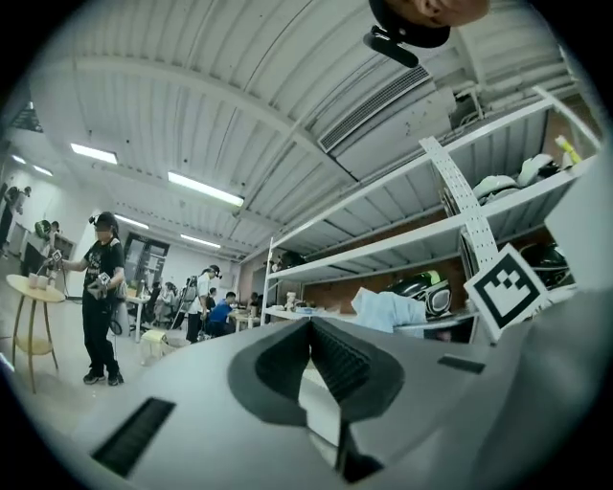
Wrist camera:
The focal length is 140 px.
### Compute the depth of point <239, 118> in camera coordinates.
about 1.24 m

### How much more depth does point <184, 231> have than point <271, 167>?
about 1.67 m

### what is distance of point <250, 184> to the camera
about 2.26 m

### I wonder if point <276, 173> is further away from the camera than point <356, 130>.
yes

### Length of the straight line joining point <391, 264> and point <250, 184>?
about 2.36 m

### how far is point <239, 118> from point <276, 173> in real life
about 0.94 m

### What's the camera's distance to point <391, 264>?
about 1.16 m

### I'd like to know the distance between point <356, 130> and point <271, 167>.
about 1.28 m

